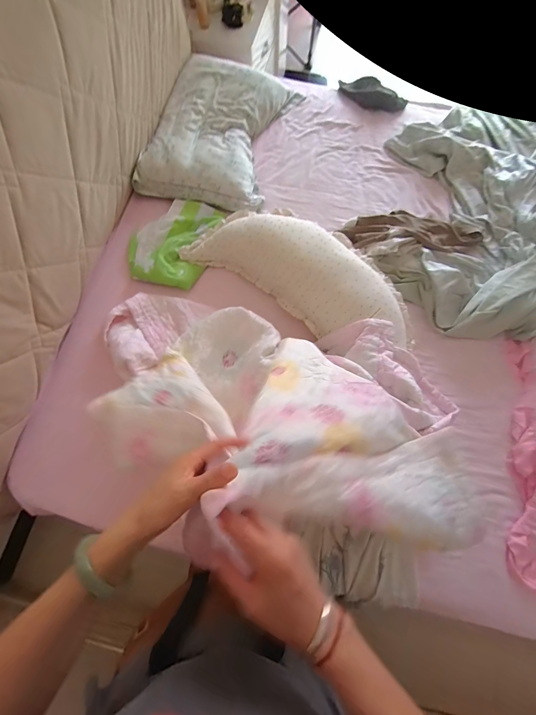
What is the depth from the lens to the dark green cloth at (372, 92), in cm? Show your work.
Edges: (338, 82), (407, 103)
True size across the line of sight ≈ 29.4 cm
Size in pixels = √((407 − 338)² + (103 − 82)²) = 72 px
Focal length ≈ 320 px
Distance from the camera = focal length × true size ÷ size in pixels = 320 × 29.4 ÷ 72 = 130.7 cm
